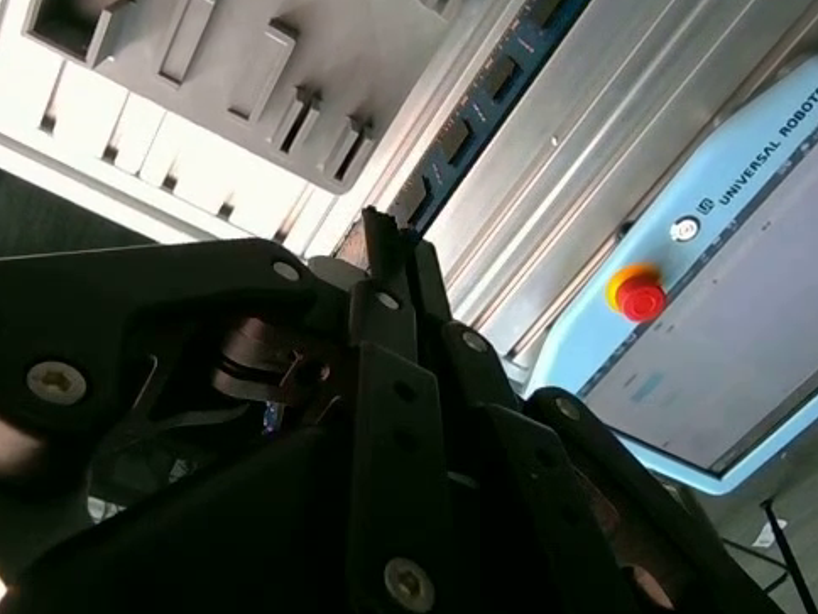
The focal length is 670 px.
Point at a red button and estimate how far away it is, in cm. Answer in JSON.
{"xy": [639, 296], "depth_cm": 42.0}
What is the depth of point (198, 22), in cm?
36.2
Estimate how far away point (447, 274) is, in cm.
47.1
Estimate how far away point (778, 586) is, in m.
1.863
